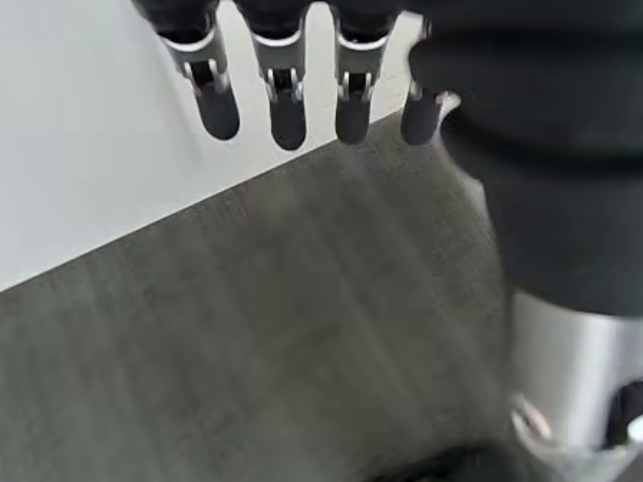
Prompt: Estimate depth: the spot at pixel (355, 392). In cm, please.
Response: 56.4 cm

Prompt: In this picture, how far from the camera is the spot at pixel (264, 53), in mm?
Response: 151 mm

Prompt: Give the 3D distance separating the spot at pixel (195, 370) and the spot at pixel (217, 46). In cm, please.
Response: 50.4 cm

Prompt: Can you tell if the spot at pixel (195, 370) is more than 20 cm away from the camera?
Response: yes

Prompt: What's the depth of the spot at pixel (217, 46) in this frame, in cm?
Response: 14.2 cm

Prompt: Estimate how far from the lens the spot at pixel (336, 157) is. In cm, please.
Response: 66.8 cm

